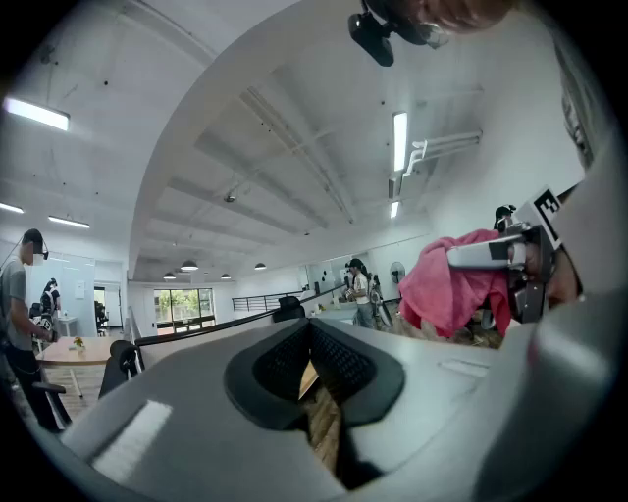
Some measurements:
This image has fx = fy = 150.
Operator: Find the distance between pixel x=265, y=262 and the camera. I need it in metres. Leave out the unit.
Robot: 7.2
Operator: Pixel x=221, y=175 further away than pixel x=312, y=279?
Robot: no
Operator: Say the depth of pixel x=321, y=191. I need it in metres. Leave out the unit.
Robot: 4.0
